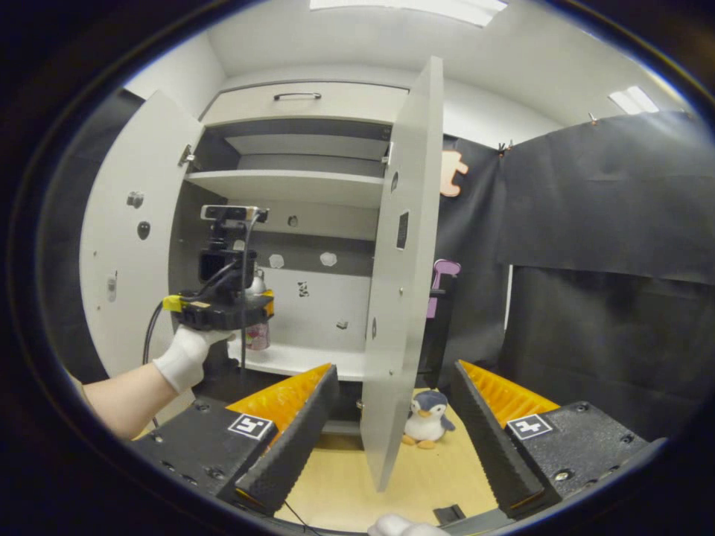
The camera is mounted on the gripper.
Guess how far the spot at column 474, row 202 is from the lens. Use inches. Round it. The z-distance from the camera to the spot at column 474, row 202 is 37 inches.
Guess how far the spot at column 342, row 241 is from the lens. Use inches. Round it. The z-distance from the camera to the spot at column 342, row 241 is 26 inches.
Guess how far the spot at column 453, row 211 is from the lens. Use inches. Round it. The z-distance from the camera to the spot at column 453, row 211 is 38 inches.
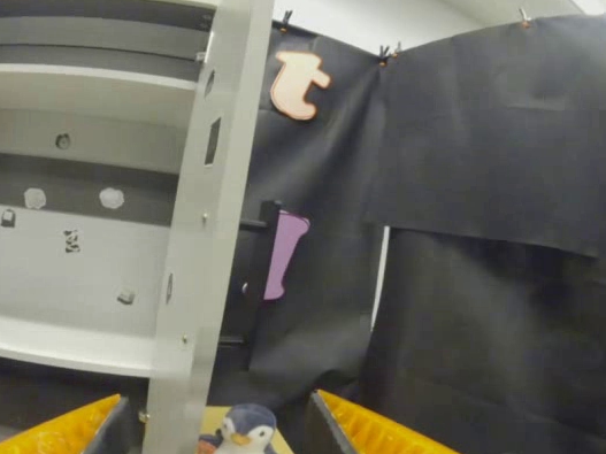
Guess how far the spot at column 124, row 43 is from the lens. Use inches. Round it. The z-distance from the camera to the spot at column 124, row 43 is 22 inches.
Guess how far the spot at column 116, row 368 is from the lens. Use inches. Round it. The z-distance from the camera to the spot at column 116, row 368 is 16 inches.
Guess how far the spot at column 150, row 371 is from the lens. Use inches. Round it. The z-distance from the camera to the spot at column 150, row 371 is 17 inches.
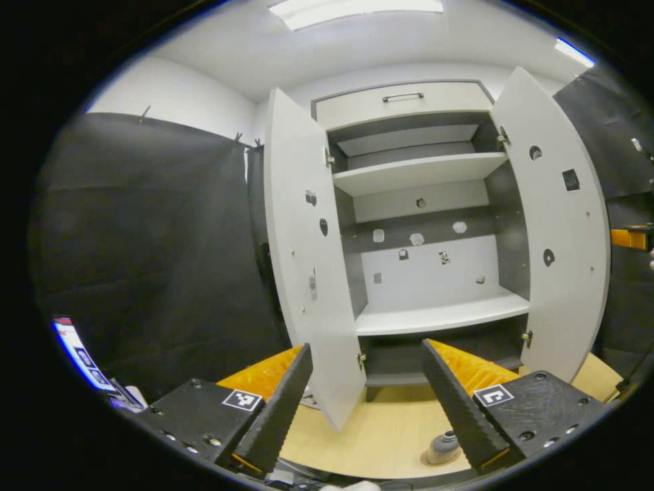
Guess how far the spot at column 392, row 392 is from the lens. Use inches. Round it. The z-distance from the camera to the spot at column 392, row 392 is 22 inches.
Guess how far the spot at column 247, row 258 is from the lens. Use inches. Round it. The z-distance from the camera to the spot at column 247, row 258 is 42 inches.
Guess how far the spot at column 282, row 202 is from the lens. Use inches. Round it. The z-distance from the camera to the spot at column 282, row 202 is 12 inches.
